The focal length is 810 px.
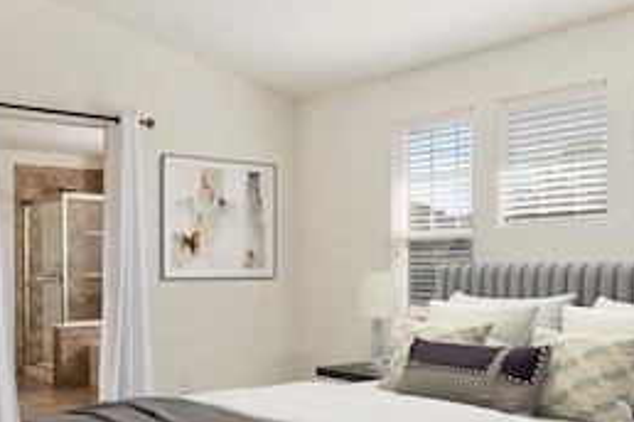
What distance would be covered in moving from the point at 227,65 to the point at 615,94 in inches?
114

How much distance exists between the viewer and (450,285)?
16.4ft

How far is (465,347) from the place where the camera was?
3425 mm

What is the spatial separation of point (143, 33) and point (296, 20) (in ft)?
4.11

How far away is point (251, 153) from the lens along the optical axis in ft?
20.8

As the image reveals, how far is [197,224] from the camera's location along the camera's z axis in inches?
236

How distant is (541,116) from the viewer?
4724 mm

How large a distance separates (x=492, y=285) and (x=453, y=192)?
0.82 m

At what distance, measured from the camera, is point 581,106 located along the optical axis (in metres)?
4.51

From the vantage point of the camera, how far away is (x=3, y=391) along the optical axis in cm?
509

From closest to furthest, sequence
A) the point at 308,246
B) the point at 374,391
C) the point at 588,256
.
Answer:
1. the point at 374,391
2. the point at 588,256
3. the point at 308,246

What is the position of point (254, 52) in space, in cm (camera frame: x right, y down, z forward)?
(-42, -108, 576)

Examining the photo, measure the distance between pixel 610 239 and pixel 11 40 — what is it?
12.6ft

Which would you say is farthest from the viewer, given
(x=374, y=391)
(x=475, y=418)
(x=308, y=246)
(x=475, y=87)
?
(x=308, y=246)

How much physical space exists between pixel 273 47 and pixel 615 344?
334cm

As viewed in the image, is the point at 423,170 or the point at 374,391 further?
the point at 423,170

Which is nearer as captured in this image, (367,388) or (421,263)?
(367,388)

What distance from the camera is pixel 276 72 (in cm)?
609

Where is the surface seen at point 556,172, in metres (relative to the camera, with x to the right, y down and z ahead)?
(1.37, -0.21, 4.61)

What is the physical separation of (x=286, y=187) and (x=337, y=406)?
3.42 meters

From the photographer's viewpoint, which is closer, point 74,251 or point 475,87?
point 475,87

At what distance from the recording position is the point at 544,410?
309 centimetres

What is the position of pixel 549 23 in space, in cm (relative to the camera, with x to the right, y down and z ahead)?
(130, -104, 455)
